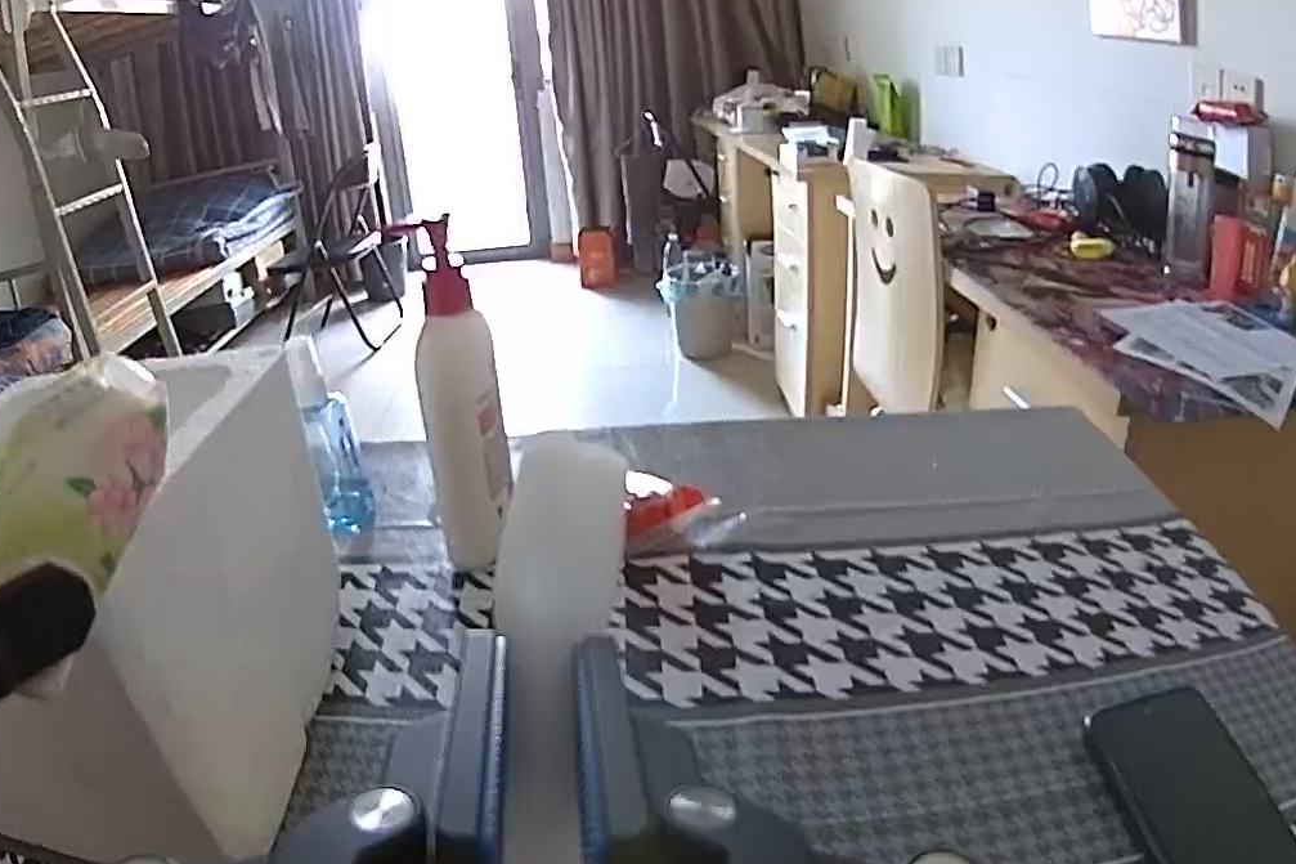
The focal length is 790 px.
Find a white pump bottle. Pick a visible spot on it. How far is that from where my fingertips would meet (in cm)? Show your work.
Where the fingertips would meet: pixel (546, 674), depth ≈ 12.9 cm
White pump bottle: pixel (462, 403), depth ≈ 40.6 cm
Forward = object depth - fingertip depth = 40.6 - 12.9 = 27.7 cm
Right of the fingertips ≈ -4.1 cm
Down from the fingertips ≈ -6.4 cm
Total distance = sqrt(forward^2 + right^2 + down^2) = sqrt(27.7^2 + (-4.1)^2 + (-6.4)^2) = 28.7 cm
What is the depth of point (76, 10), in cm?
172.7
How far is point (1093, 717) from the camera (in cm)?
27.0
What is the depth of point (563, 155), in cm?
357.5
